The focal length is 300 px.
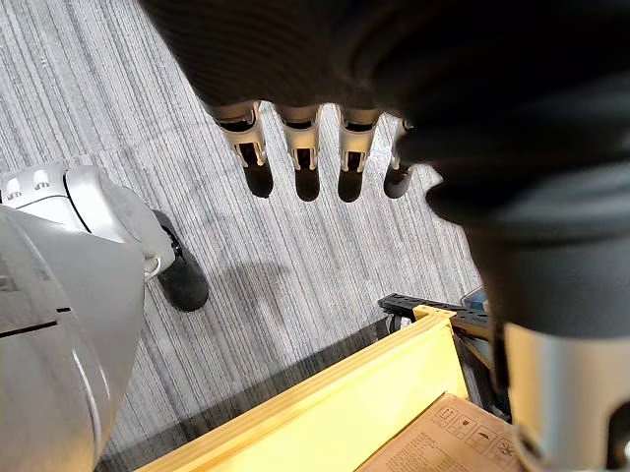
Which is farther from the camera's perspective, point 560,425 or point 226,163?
point 226,163

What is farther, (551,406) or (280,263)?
(280,263)

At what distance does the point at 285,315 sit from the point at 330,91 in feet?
1.92

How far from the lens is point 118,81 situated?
51.2 cm

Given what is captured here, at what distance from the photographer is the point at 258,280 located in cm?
60.7

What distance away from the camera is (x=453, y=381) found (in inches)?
21.38

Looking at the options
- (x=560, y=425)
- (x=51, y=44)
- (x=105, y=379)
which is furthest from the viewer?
(x=51, y=44)

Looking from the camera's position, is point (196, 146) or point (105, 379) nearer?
point (105, 379)

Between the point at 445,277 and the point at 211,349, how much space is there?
24.30 inches

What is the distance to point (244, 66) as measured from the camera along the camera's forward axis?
72 millimetres

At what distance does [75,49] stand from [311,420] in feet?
2.32

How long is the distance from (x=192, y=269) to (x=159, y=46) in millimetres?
406

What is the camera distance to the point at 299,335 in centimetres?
63.8

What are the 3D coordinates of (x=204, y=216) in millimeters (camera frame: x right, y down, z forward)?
(-228, -55, 563)

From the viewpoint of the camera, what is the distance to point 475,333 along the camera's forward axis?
48.5 cm

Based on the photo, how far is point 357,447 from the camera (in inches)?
18.46

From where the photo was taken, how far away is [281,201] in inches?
24.75

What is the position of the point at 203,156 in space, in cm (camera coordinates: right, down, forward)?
(-23.0, -16.8, 56.4)

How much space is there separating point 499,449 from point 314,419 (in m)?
0.25

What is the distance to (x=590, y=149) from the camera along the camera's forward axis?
45 millimetres

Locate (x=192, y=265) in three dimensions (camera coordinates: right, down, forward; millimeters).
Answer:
(-241, 35, 543)

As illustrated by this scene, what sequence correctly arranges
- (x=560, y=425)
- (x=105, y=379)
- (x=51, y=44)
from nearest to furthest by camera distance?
1. (x=560, y=425)
2. (x=105, y=379)
3. (x=51, y=44)

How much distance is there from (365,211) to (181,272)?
422mm
